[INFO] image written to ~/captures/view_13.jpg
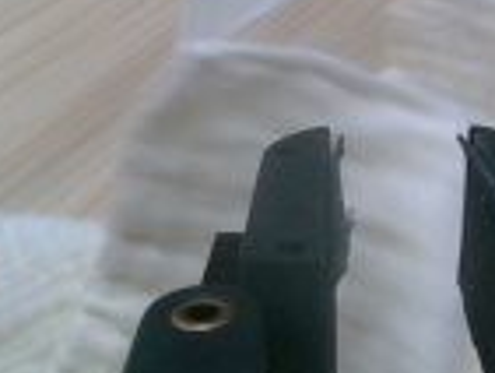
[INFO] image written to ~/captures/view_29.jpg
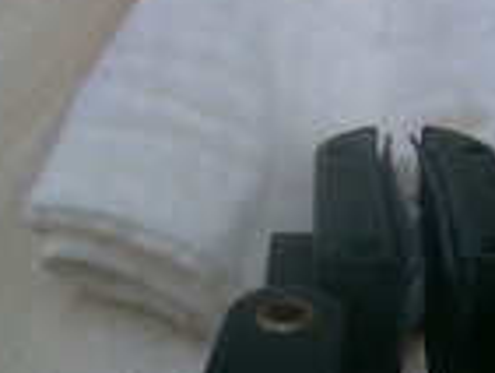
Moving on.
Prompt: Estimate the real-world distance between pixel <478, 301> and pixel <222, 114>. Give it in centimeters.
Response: About 4.8 centimetres.

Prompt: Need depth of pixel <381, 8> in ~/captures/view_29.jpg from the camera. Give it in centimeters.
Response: 12.8 centimetres or so.

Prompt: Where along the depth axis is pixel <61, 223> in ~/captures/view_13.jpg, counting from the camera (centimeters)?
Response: It's about 23.4 centimetres away.

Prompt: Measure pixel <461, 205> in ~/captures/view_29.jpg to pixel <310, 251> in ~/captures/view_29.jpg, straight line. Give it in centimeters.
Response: That's roughly 1.8 centimetres.

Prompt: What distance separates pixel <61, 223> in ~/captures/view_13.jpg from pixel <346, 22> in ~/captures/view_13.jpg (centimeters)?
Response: approx 14.3 centimetres

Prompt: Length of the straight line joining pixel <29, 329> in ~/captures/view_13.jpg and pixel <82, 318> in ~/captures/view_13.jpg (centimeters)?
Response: 1.5 centimetres

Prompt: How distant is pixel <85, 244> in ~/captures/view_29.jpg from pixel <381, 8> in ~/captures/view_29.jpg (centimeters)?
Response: Around 6.2 centimetres, point to point.

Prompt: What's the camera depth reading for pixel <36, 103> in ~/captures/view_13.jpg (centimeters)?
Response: Around 26.5 centimetres.

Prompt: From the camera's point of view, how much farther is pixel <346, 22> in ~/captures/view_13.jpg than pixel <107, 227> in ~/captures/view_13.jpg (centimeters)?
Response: That's about 7.7 centimetres.

